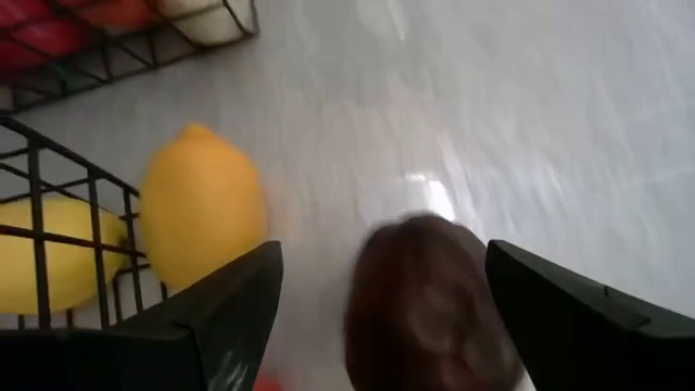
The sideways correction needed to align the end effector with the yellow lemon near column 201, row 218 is three inches left.
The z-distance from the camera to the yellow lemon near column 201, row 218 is six inches.
